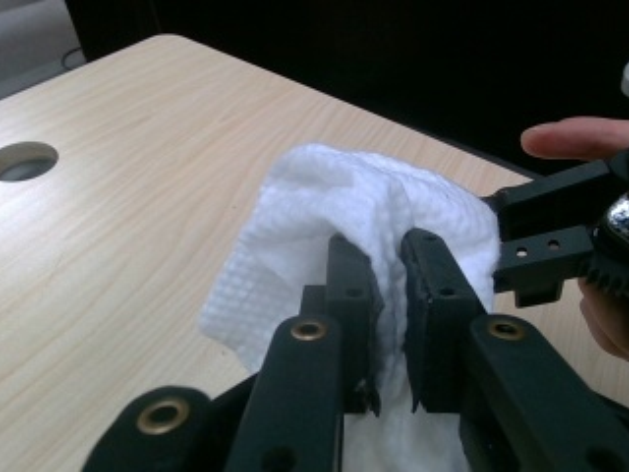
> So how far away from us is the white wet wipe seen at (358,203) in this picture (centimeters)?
9.9 cm
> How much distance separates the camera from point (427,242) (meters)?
0.095 m
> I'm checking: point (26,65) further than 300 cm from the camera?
No
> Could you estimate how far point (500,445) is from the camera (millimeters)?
63 mm
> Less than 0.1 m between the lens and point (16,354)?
No
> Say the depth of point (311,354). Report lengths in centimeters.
6.4 cm
